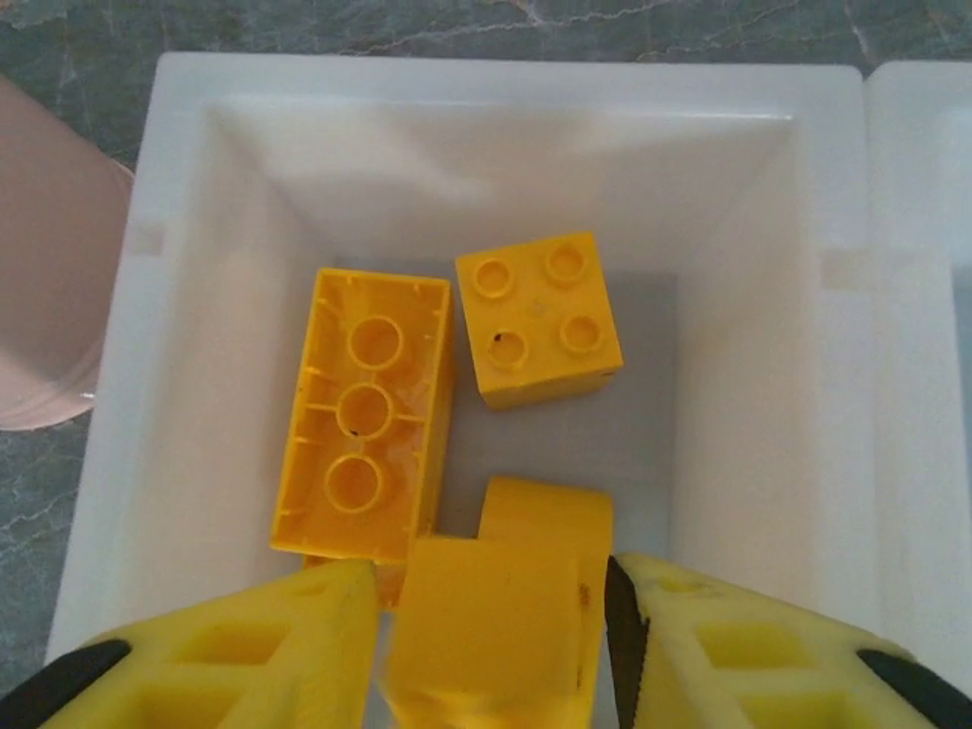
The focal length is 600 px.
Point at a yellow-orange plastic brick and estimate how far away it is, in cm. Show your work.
Position in the image: (483, 653)
Endpoints: (393, 631), (577, 637)
Apparent span = √((577 − 393)² + (637 − 631)²) = 184 px
Actual span ≈ 3.2 cm
Depth = focal length × actual span / apparent span = 600 × 3.2 / 184 = 10.4 cm
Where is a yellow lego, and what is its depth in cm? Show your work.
Position in the image: (535, 296)
Endpoints: (470, 334), (609, 306)
Apparent span = √((609 − 470)² + (334 − 306)²) = 142 px
Actual span ≈ 3.0 cm
Depth = focal length × actual span / apparent span = 600 × 3.0 / 142 = 12.7 cm
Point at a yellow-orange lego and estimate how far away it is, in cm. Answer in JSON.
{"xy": [568, 520], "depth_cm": 14.4}
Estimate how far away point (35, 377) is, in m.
0.15
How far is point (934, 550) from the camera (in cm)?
8.1
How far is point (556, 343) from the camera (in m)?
0.13
